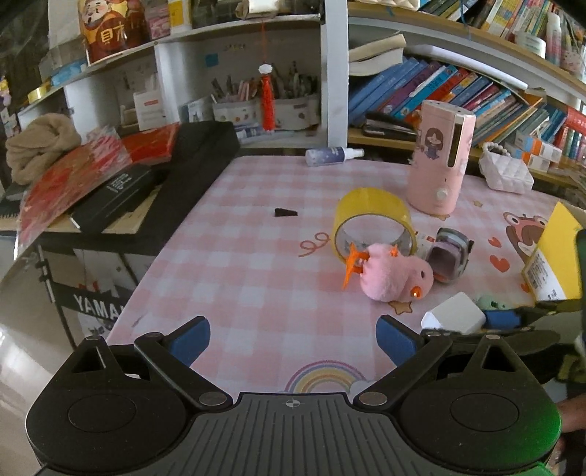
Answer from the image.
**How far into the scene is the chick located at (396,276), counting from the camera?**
Around 235 millimetres.

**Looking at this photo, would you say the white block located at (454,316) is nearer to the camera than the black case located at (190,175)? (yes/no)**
Yes.

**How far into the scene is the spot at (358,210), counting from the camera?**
Around 251 millimetres.

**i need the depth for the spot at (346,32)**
Around 362 millimetres.

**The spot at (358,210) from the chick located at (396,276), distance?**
Around 70 millimetres.

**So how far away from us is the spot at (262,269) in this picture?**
Around 302 millimetres.

